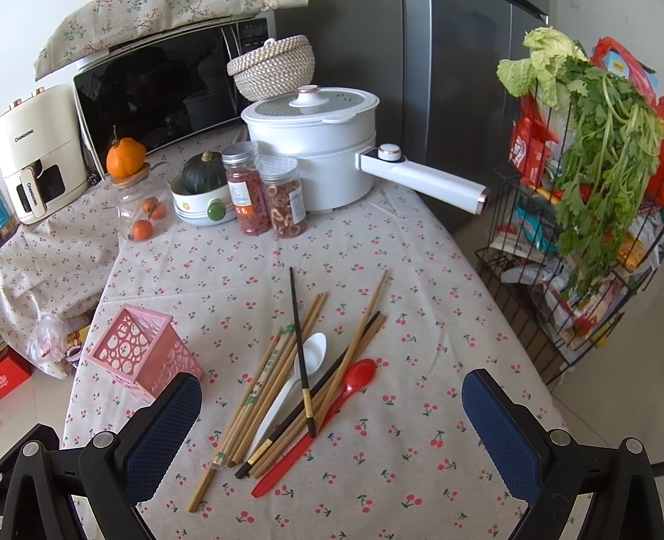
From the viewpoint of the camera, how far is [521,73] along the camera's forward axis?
0.27 meters

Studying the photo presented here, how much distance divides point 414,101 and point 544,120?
334 millimetres

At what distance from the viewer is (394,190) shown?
58.2 centimetres

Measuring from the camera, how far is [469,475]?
0.22 metres

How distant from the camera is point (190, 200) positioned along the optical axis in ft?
1.56

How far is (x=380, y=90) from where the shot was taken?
63.1 cm

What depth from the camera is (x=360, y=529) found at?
0.656 ft

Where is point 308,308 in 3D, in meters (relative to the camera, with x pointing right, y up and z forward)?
(-0.031, -0.037, 0.385)

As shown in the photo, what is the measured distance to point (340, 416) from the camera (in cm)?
28.8

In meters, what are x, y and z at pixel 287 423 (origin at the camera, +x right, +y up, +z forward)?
(-0.046, -0.144, 0.280)

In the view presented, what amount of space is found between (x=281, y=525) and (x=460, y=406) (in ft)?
0.70

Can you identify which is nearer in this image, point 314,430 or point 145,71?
point 314,430

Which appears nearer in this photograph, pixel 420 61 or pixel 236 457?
pixel 236 457

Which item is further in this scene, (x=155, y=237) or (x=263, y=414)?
(x=155, y=237)

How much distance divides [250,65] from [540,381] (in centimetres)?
66.1

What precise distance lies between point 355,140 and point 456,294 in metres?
0.28

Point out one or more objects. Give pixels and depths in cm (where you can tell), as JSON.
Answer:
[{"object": "pink perforated utensil holder", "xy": [138, 350]}, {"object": "white spoon", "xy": [315, 351], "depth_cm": 33.6}, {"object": "red spoon", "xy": [347, 389], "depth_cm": 30.6}, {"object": "white electric pot", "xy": [319, 137], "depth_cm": 42.1}]

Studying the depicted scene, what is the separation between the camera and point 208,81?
54.4cm
